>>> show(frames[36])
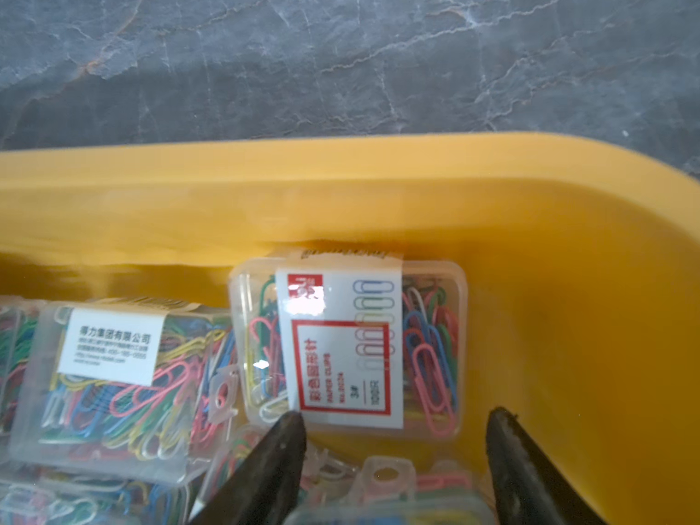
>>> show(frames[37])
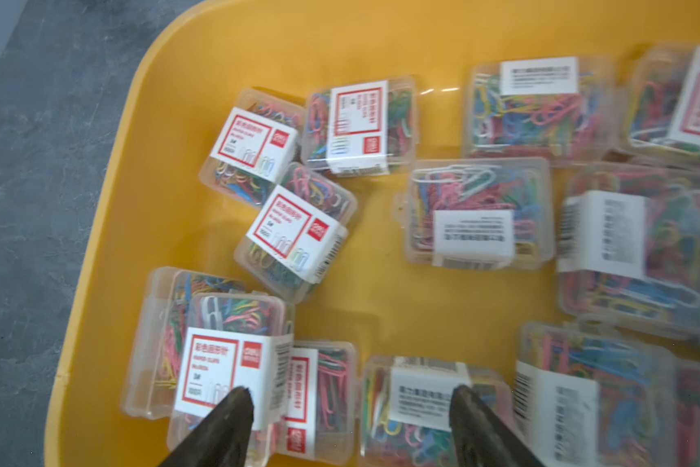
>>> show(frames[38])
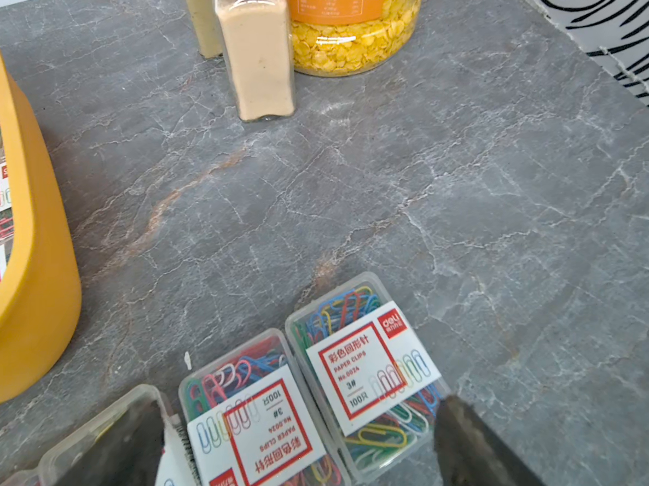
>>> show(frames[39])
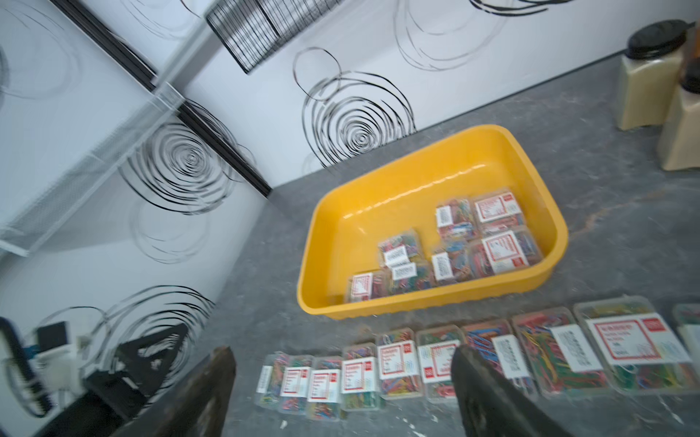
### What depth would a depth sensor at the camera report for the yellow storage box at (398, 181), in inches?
18 in.

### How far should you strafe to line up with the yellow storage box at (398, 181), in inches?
Right: 4 in.

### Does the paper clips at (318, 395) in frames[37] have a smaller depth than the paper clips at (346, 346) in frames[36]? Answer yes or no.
No.

